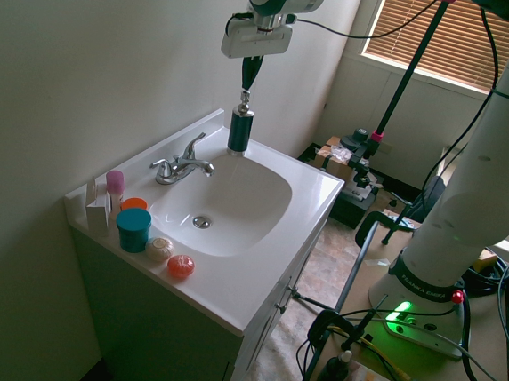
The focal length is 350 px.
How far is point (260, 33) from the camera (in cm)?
85.4
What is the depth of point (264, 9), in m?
0.689
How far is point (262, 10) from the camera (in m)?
0.693
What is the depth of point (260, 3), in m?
0.685
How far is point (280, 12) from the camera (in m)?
0.710
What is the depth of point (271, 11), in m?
0.688
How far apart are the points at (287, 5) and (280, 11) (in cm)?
1.8
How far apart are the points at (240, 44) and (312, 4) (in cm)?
18.3
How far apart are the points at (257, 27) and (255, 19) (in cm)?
2.4
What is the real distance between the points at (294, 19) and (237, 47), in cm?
16.7
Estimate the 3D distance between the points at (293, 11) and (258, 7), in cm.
8.2
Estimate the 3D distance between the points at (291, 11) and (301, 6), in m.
0.021
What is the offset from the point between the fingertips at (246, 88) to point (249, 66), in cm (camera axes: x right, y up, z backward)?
0.5, 3.6, 6.2
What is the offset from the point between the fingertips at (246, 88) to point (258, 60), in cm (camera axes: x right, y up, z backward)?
2.9, 5.2, 5.7
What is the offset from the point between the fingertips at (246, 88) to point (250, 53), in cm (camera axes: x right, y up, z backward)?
0.5, 5.2, 9.8
